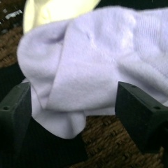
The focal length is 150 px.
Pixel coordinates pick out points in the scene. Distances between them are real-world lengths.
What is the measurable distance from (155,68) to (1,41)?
0.483ft

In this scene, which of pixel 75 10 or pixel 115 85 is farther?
pixel 75 10

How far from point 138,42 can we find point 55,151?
0.11 m

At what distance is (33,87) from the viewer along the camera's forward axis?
124 millimetres

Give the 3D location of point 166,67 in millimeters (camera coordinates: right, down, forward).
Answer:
(55, -11, 113)

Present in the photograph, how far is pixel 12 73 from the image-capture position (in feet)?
0.45

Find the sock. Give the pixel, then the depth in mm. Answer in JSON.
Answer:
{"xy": [106, 59], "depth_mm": 120}

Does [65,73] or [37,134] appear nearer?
[65,73]

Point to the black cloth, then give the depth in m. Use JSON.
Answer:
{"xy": [49, 143], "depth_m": 0.132}

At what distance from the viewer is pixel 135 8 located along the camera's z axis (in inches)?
5.31

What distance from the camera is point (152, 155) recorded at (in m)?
0.14

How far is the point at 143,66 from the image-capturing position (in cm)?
11.3

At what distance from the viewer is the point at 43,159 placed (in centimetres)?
12.8

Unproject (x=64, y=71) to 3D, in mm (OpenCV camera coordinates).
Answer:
(-15, -9, 112)

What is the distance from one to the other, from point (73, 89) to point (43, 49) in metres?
0.04

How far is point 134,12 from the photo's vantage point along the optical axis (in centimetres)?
12.6

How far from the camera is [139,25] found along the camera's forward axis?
124 millimetres

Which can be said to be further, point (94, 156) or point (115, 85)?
point (94, 156)

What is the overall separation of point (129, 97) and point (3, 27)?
14.9cm
